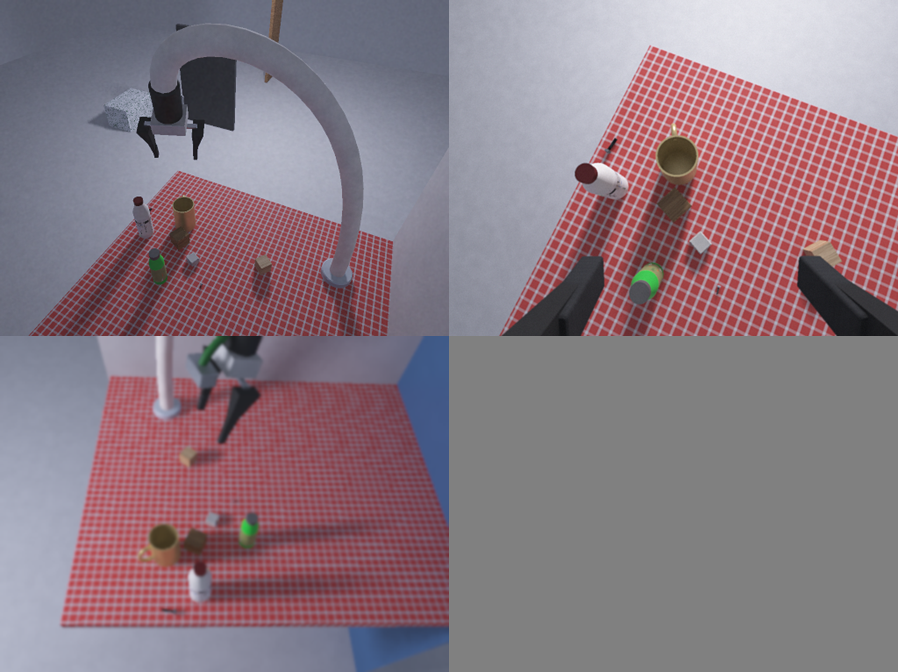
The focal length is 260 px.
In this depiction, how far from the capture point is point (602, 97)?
1.566 metres

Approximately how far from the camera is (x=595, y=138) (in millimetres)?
1514

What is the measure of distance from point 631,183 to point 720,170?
18.4 cm

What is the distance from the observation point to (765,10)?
5.296 feet

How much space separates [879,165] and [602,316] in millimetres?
615

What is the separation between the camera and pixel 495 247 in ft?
4.674

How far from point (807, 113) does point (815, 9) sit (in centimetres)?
149.3

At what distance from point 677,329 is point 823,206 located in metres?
0.364

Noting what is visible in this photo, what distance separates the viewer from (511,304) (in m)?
1.359

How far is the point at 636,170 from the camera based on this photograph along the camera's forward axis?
536 mm

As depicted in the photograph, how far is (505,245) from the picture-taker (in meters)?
1.424

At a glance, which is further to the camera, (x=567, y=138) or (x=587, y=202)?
(x=567, y=138)

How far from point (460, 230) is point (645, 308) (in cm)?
151.0

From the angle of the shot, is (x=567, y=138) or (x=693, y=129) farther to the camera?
(x=567, y=138)

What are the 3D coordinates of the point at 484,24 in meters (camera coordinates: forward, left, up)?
(1.725, 1.252, 0.956)

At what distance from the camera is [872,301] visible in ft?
0.248

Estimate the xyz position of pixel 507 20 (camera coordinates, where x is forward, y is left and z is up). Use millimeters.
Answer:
(1720, 1099, 978)

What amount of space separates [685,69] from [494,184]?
144.4cm

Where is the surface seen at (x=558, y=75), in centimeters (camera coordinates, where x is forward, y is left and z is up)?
(161.3, 71.8, 57.6)

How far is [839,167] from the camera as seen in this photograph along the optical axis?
511mm
